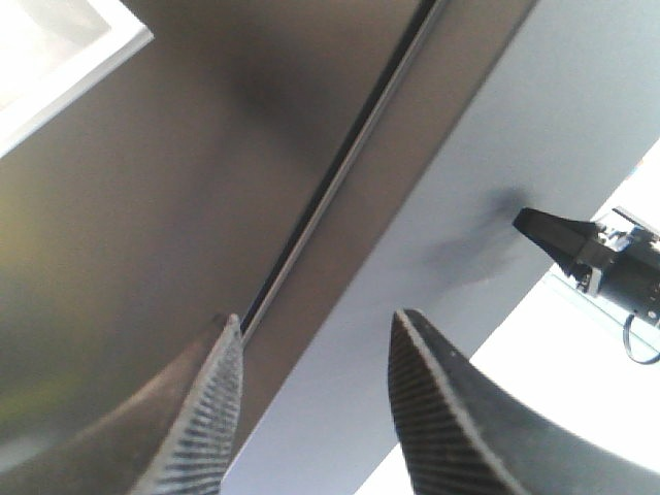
**Is it the spot at 437,380 or the spot at 168,438 that's farther from the camera?**
the spot at 437,380

**What is the depth value of the spot at 500,416?**
approximately 77 millimeters

**Tell me how far into the scene the spot at 461,390 sits, measured from the camera.**
approximately 86 millimeters

**Depth to the spot at 416,336, please.**
approximately 105 millimeters

**quick q: the spot at 495,433 under 160 millimeters from the cam? Reply YES or NO.**
YES

